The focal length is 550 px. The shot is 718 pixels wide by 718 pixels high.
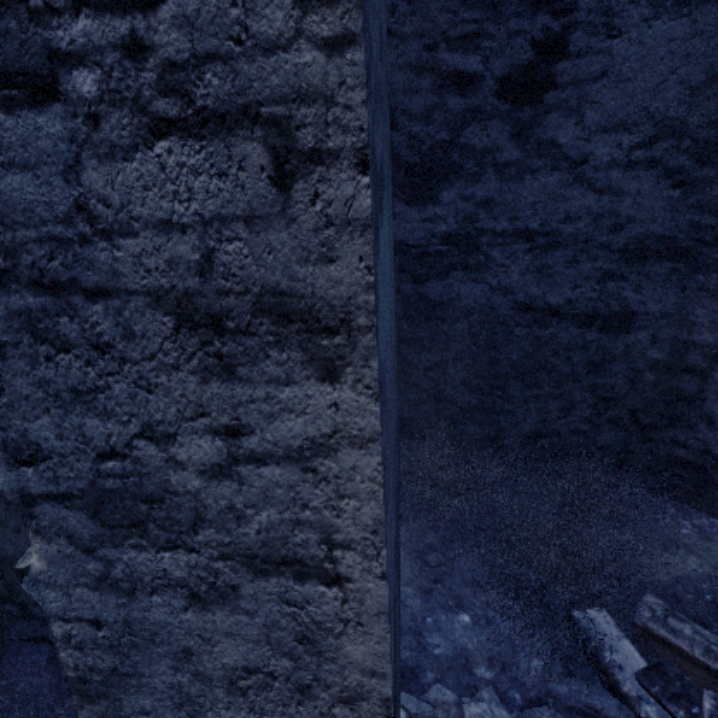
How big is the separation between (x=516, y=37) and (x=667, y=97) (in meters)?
0.93

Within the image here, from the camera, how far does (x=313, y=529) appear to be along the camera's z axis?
5.58 ft

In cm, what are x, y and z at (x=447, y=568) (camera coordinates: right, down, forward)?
(53, 129, 377)

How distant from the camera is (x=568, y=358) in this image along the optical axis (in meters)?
4.03

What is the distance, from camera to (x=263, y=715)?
2.07 meters

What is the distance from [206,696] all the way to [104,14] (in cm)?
217

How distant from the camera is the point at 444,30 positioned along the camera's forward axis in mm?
3164

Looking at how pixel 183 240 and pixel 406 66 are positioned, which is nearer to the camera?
pixel 183 240

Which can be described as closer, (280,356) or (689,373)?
(280,356)

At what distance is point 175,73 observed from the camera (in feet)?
3.81

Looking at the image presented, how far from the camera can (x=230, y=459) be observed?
1.62m

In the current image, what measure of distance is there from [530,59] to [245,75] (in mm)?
2672

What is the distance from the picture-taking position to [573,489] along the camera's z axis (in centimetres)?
396

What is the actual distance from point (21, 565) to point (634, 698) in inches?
109

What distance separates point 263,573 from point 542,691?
192 centimetres

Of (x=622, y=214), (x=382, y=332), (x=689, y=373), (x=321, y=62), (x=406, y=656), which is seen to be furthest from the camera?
(x=689, y=373)

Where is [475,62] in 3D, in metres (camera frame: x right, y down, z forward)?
(0.70, -1.80, 3.23)

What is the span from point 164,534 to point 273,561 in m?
0.35

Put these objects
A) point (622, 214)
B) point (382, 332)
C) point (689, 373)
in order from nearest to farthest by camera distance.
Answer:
point (382, 332), point (622, 214), point (689, 373)

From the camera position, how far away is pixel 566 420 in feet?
13.9

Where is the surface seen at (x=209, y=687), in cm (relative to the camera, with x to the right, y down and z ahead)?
(-53, 112, 204)

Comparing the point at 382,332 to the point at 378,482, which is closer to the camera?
the point at 378,482

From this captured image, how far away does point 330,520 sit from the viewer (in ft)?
5.51
